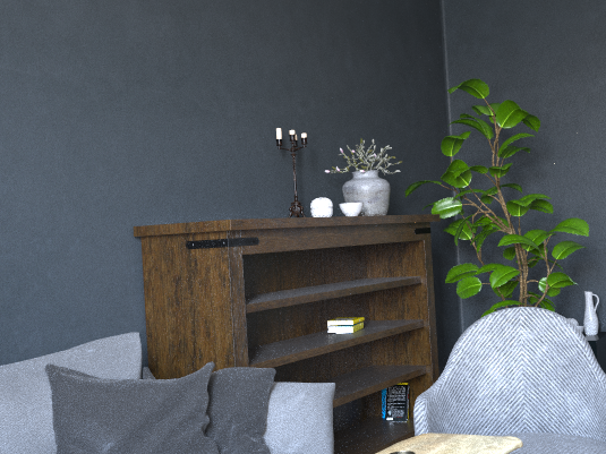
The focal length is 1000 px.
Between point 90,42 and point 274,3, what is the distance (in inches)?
53.0

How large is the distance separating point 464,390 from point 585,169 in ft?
11.1

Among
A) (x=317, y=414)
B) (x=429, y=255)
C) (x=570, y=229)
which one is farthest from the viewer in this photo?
(x=429, y=255)

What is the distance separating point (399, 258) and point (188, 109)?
63.9 inches

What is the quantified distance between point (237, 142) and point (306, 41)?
2.84 feet

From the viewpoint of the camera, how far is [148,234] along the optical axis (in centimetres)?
388

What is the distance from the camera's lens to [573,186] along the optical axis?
20.6ft

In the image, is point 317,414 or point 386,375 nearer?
point 317,414

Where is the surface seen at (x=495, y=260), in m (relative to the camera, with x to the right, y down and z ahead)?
(1.27, 0.23, 6.56)

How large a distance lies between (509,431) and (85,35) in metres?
2.09

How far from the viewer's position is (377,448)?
4.66 m

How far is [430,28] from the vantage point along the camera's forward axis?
6549 mm

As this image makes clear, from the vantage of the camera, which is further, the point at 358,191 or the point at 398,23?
the point at 398,23

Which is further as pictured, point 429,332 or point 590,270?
point 590,270

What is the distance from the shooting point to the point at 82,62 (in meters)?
3.76

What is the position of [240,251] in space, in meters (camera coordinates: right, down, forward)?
(-0.23, 0.09, 3.81)

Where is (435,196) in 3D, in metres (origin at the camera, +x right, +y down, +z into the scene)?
(0.86, -0.20, 6.46)

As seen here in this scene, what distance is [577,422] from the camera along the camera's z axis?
3.15m

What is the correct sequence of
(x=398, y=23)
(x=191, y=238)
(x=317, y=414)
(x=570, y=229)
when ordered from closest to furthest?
1. (x=317, y=414)
2. (x=191, y=238)
3. (x=570, y=229)
4. (x=398, y=23)

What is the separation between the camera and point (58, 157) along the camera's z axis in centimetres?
364

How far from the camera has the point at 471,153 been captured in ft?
21.8

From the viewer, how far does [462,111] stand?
21.8 feet

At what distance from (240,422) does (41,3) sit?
1.62 m
